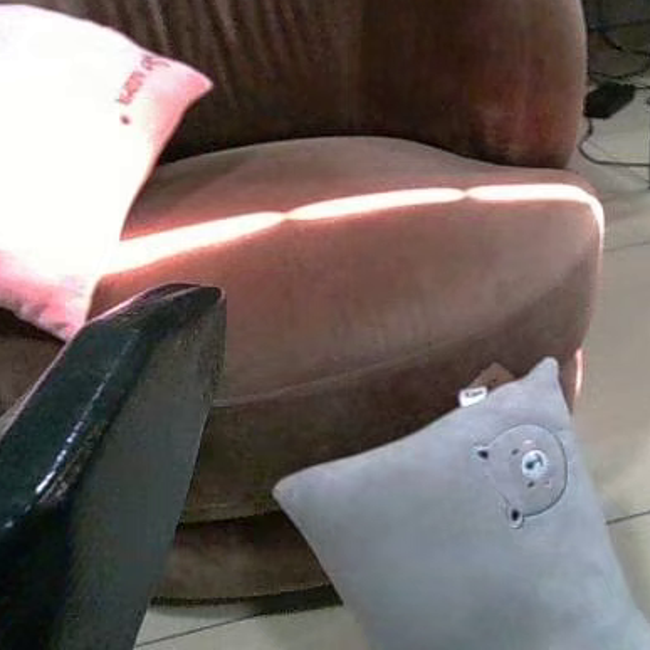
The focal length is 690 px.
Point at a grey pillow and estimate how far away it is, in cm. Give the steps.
Position in the image: (481, 541)
Opposite edges: (344, 604), (600, 506)
Size in pixels = √((600 - 344)² + (604 - 506)²) = 274 px
Real size ≈ 22.5 cm
Depth = focal length × real size / size in pixels = 690 × 22.5 / 274 = 56.7 cm
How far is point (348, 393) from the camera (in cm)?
58.0
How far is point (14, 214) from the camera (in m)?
0.586
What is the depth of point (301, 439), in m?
0.589
